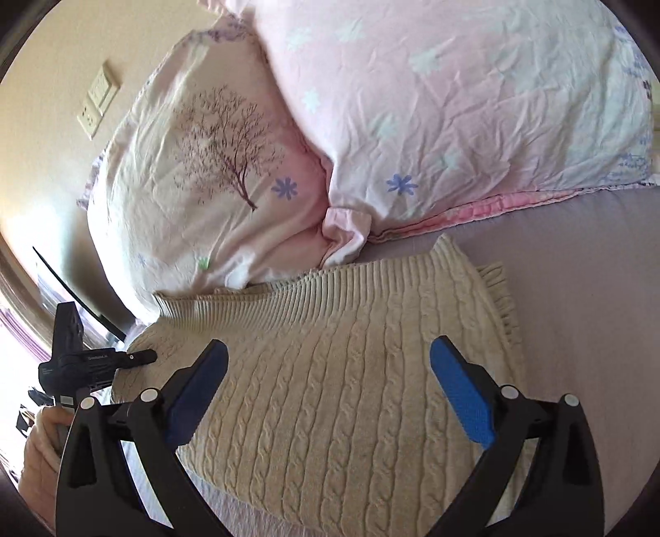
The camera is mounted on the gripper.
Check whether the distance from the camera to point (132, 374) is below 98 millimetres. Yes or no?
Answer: no
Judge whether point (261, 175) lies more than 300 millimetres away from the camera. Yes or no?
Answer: no
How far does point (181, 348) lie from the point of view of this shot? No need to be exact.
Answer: roughly 243 millimetres
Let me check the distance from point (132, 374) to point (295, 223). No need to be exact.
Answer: roughly 259 millimetres
